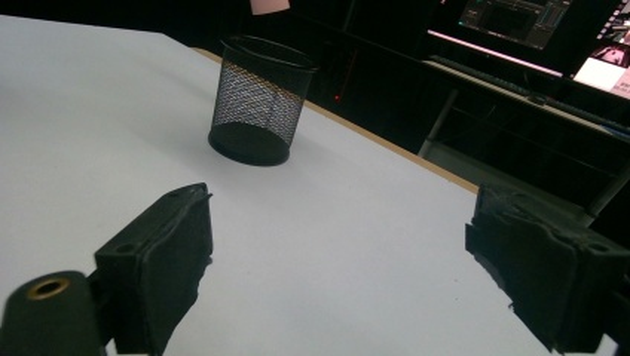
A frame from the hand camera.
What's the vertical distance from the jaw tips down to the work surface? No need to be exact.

approx. 4 inches

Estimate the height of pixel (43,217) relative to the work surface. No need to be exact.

approx. 0 inches

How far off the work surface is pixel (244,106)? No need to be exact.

approx. 2 inches

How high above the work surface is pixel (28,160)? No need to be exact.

approx. 0 inches

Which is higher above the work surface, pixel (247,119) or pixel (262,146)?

pixel (247,119)

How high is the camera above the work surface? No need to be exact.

approx. 6 inches

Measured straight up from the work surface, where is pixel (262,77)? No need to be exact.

approx. 3 inches

